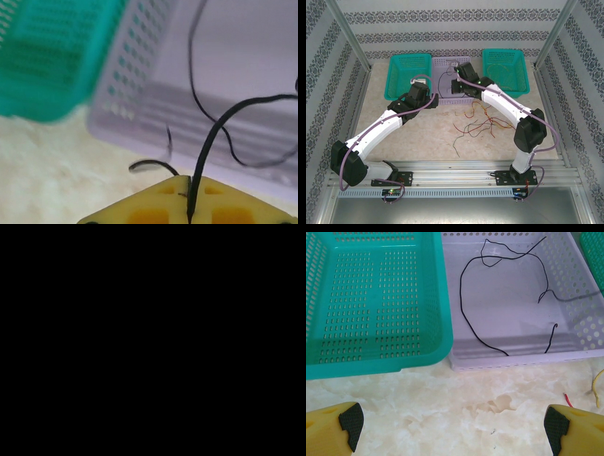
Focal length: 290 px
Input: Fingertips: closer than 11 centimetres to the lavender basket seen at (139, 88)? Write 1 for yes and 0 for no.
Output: 0
